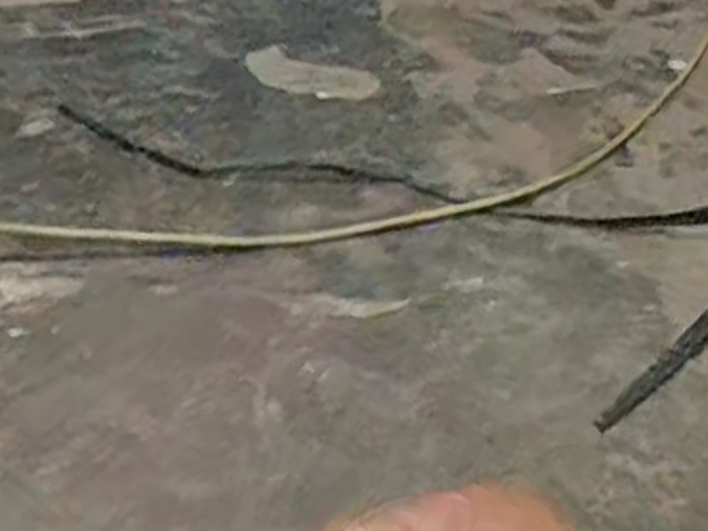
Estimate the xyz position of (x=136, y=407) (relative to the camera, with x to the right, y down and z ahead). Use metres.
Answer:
(-0.178, 0.117, 0.935)

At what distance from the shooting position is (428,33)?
139.2 centimetres

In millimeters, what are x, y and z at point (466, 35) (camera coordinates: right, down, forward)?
(145, -297, 1408)

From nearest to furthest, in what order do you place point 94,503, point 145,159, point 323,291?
point 94,503
point 323,291
point 145,159

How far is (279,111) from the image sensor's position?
130.5 cm

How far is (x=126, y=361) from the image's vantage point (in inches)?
38.44

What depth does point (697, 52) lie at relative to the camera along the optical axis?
1.394 meters

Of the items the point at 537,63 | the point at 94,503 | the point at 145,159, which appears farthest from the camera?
the point at 537,63

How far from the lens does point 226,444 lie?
0.913 meters

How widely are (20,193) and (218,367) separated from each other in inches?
12.13

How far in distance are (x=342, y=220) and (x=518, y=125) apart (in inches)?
10.45

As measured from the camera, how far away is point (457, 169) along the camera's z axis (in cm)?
120.6

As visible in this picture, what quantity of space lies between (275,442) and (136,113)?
0.499 m

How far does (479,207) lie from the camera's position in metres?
1.141

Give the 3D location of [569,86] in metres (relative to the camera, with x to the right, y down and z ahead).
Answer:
(0.264, -0.218, 1.329)

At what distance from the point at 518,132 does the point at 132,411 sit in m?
0.552

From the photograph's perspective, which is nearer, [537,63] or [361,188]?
[361,188]

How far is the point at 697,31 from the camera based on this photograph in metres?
1.434

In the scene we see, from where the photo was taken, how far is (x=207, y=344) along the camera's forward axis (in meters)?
0.994

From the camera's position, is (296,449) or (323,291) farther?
(323,291)

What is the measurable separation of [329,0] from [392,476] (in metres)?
0.768

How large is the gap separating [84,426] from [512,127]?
1.958 feet

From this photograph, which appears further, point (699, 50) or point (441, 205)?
point (699, 50)
